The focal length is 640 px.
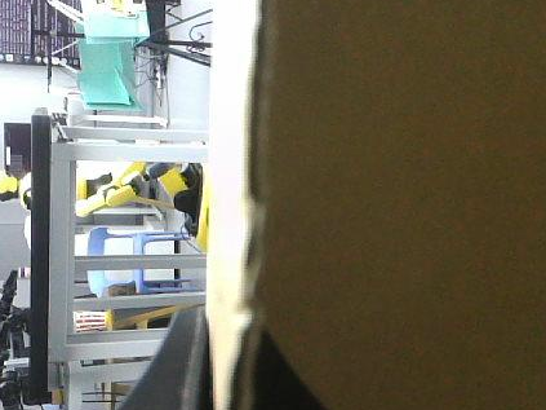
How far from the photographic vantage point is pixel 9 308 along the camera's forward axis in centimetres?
192.7

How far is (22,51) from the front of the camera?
157.71 inches

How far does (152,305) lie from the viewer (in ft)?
8.55

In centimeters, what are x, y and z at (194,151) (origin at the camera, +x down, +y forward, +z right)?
(-14.2, 168.9, -21.0)

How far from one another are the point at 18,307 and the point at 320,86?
2174mm

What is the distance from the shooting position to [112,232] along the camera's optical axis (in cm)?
344.6

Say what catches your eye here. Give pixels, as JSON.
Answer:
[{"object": "board", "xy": [424, 167]}]

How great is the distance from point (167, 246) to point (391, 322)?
3434 millimetres

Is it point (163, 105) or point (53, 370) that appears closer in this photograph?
point (53, 370)

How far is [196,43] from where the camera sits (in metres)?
3.11

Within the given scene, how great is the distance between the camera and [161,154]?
1623 mm

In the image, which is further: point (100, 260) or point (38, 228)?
point (100, 260)

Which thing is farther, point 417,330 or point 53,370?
point 53,370

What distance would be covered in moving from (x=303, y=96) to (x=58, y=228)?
4.932 feet

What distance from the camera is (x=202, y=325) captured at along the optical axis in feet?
0.35

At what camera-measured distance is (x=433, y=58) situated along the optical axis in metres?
0.09

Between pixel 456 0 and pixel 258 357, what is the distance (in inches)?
2.31

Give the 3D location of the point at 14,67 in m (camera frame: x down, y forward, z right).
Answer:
(-0.895, 4.026, -1.683)
